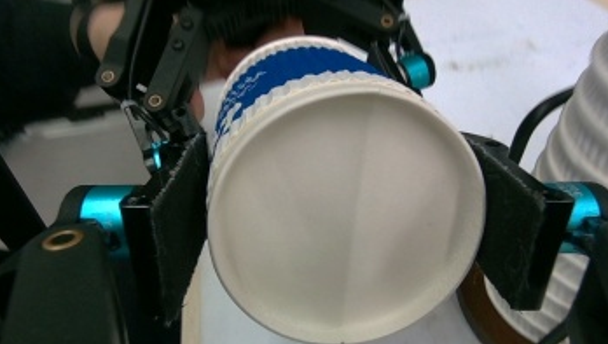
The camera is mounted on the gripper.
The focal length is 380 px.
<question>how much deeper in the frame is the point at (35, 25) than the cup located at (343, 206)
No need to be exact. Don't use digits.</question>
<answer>two hundred millimetres</answer>
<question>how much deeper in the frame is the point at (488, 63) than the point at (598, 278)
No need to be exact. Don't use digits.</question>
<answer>three hundred sixty-one millimetres</answer>
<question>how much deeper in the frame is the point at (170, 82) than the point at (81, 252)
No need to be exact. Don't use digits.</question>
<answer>eighty-five millimetres</answer>
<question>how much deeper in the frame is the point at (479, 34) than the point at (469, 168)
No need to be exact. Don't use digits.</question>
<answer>three hundred ninety-three millimetres</answer>
